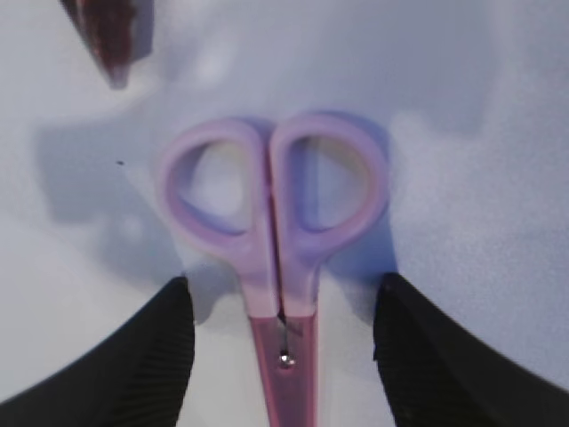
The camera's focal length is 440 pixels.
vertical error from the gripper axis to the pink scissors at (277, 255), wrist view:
0.5in up.
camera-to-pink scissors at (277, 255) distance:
4.4in.
